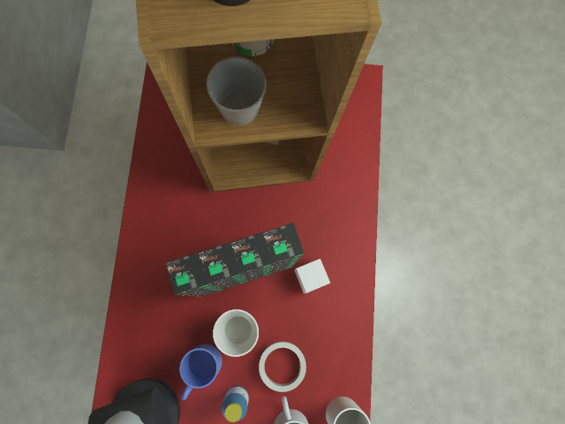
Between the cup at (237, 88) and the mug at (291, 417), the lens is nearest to the cup.
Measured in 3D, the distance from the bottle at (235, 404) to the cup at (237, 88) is 554 mm.
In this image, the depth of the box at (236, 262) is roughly 653 mm.
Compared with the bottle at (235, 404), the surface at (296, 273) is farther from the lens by 161 mm.
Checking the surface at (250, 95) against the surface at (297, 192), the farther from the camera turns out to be the surface at (297, 192).
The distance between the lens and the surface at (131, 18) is 1785 mm.
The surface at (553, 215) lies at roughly 1700 mm from the camera.
